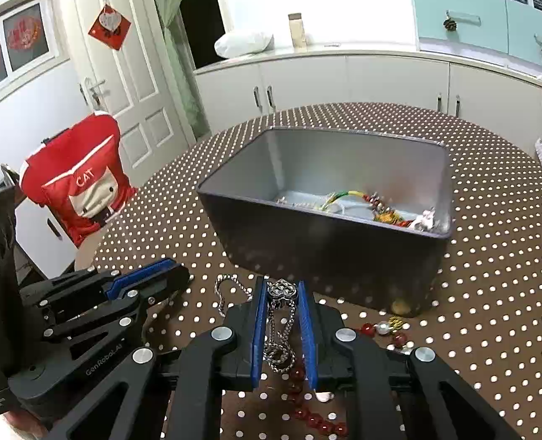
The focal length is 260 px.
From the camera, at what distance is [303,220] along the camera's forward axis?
0.396ft

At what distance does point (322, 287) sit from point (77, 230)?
999 millimetres

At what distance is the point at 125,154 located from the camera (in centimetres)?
164.7

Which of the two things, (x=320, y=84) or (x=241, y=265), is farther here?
(x=320, y=84)

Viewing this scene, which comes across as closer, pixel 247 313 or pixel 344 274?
pixel 247 313

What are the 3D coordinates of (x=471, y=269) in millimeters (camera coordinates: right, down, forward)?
(138, 35, 138)

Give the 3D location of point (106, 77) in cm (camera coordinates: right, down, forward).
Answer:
(-115.1, -98.1, 132.1)

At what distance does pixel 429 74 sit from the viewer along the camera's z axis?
2.140 feet

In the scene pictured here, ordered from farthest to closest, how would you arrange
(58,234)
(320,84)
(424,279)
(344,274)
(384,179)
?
(58,234) > (320,84) > (384,179) > (344,274) > (424,279)

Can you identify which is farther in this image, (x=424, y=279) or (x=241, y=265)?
(x=241, y=265)

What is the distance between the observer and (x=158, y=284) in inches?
6.38

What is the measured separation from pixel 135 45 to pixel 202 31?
0.636 meters

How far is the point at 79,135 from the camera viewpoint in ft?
2.436

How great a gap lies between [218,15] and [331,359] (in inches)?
90.84

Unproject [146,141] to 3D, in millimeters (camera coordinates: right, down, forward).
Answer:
(-990, -623, 1825)

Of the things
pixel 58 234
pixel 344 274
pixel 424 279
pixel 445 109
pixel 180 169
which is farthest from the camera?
pixel 58 234

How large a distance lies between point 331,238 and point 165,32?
2.493 m

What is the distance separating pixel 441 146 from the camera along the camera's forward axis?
0.456 ft

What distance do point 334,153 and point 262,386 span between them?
0.549 feet

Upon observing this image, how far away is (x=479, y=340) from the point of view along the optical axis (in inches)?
4.00

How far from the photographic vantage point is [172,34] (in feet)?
5.884

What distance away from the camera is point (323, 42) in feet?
3.714
